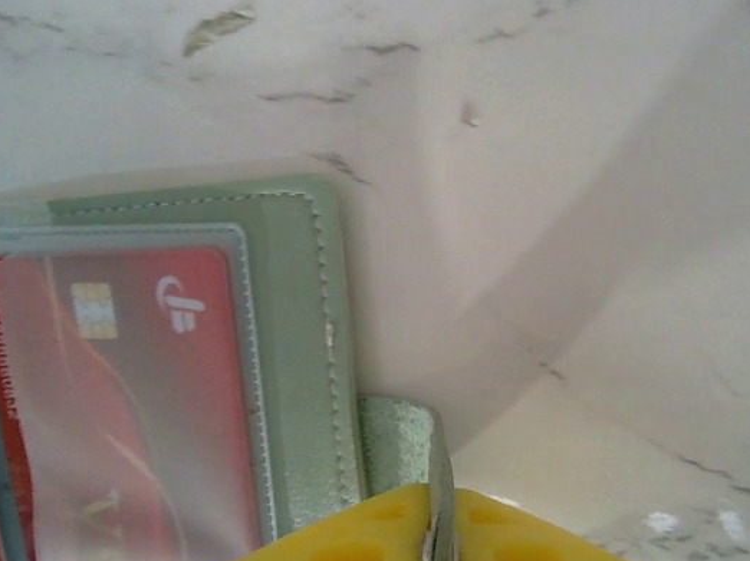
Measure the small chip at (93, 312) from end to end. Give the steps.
Real size ≈ 1.1 cm
Edge pixels: (90, 282), (97, 339)
Apparent size = sqrt((97 - 90)^2 + (339 - 282)^2) = 57 px
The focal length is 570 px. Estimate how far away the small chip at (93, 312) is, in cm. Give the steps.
Depth = focal length * real size / apparent size = 570 * 1.1 / 57 = 11.0 cm
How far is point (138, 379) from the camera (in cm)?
10.8
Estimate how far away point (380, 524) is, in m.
0.08
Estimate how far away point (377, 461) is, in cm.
10.8
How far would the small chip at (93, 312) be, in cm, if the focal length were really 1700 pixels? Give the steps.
Depth = focal length * real size / apparent size = 1700 * 1.1 / 57 = 32.8 cm
